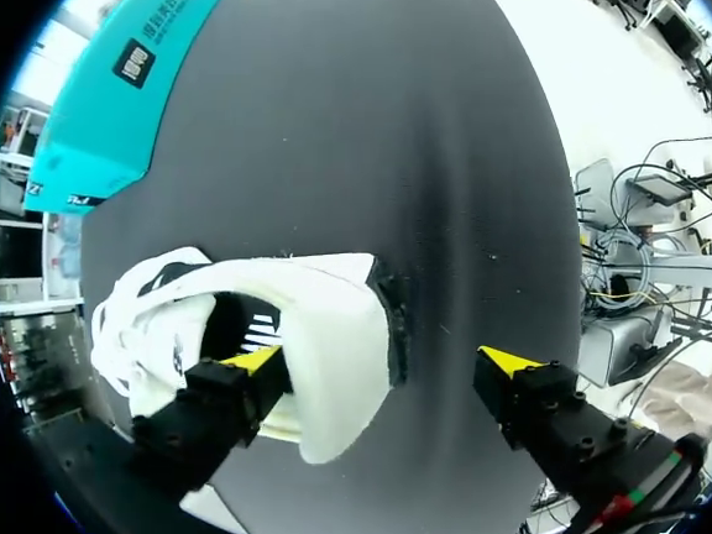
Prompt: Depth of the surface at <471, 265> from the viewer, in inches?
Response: approximately 6.3 inches

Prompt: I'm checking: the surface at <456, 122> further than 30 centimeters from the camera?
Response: no

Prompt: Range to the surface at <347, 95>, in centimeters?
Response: approximately 17.2 centimeters

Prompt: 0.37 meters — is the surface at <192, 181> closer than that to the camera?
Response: yes

